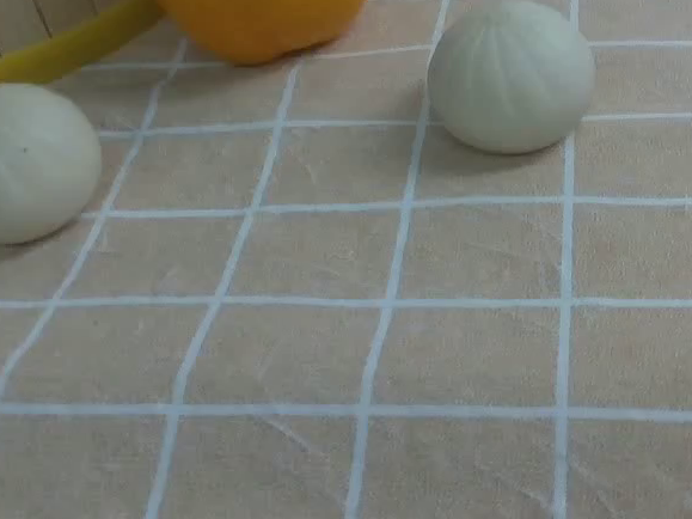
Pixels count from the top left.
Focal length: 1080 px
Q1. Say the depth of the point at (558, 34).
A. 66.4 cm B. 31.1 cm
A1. B

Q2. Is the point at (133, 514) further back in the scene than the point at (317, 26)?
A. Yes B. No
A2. B

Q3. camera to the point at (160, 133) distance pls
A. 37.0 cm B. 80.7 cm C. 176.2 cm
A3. A

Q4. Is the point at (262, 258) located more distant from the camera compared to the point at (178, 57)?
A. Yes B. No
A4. B

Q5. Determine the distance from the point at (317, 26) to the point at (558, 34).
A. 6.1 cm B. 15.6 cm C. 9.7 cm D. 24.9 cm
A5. C

